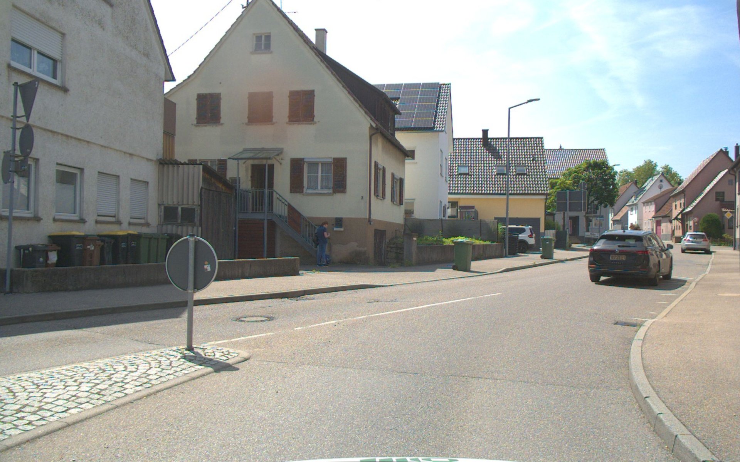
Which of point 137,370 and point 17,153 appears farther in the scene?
point 17,153

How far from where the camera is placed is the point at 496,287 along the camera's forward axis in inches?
624

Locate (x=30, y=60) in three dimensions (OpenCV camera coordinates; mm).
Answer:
(-8005, -3684, 14428)

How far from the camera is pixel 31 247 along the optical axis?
13.5 metres

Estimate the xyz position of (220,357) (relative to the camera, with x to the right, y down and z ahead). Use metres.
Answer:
(-1.68, 1.34, 6.71)

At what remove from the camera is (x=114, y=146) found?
17.5m

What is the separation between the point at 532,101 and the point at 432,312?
77.4 ft

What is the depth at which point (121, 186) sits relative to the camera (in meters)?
18.1

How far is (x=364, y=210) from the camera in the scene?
24395mm

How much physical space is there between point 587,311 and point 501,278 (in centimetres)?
778

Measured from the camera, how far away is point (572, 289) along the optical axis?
15.4 m

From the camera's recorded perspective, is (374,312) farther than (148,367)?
Yes

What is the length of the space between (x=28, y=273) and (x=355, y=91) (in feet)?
58.6

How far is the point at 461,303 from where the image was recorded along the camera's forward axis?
38.9 feet

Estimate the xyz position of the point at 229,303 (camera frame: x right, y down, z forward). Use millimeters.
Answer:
(-2896, 1439, 12313)

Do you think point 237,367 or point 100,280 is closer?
point 237,367

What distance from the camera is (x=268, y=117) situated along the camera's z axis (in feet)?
82.8

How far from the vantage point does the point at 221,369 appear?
6.30 metres

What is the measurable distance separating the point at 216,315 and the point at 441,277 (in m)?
9.99

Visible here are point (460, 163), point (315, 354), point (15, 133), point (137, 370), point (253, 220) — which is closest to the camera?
point (137, 370)

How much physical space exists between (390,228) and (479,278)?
32.6 ft

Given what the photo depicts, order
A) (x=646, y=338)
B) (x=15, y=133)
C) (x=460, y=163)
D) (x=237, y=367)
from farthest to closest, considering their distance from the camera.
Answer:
(x=460, y=163) → (x=15, y=133) → (x=646, y=338) → (x=237, y=367)

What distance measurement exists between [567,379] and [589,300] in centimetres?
713
